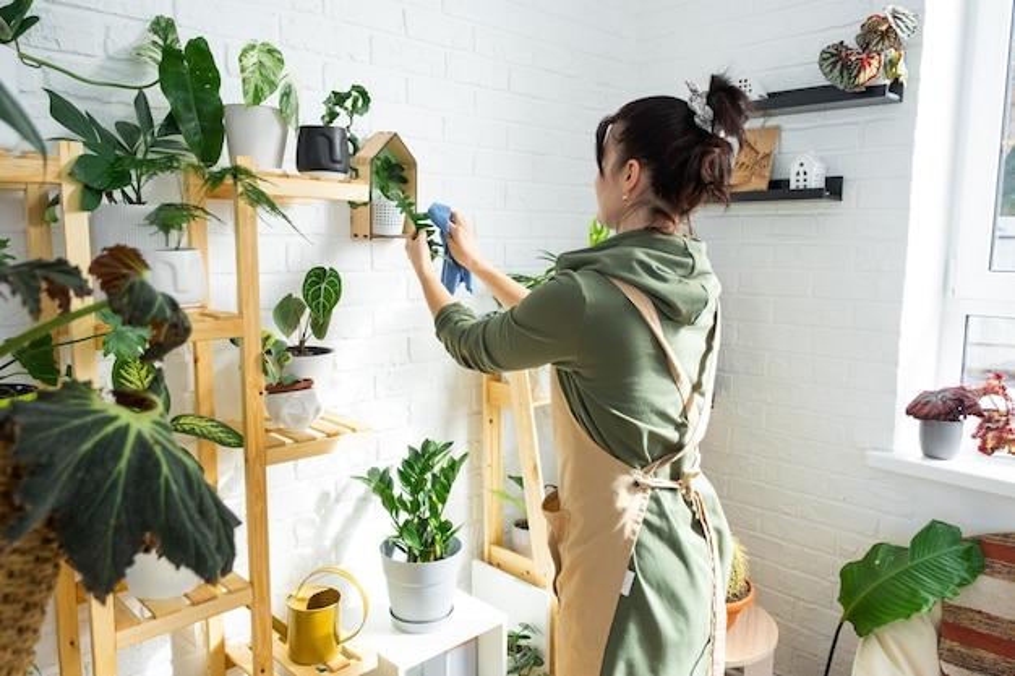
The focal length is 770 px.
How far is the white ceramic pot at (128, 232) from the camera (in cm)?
122.8
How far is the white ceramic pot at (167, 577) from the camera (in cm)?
121.7
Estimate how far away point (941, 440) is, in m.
1.920
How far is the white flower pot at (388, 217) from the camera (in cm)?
172.9
